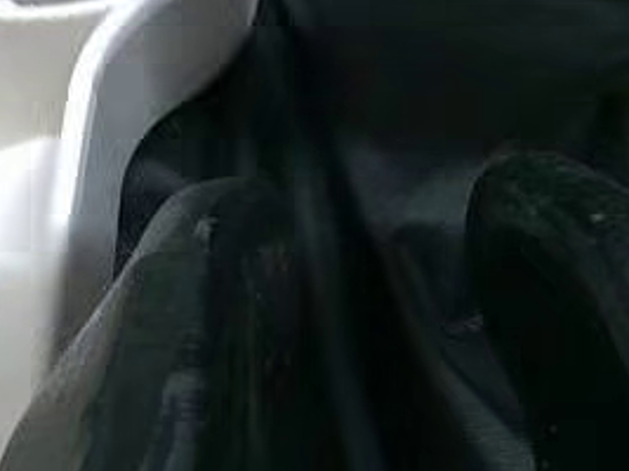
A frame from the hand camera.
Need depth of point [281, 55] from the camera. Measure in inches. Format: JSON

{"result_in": 5.9}

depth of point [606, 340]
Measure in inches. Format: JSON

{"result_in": 2.7}

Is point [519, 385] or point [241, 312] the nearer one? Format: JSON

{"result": "point [241, 312]"}

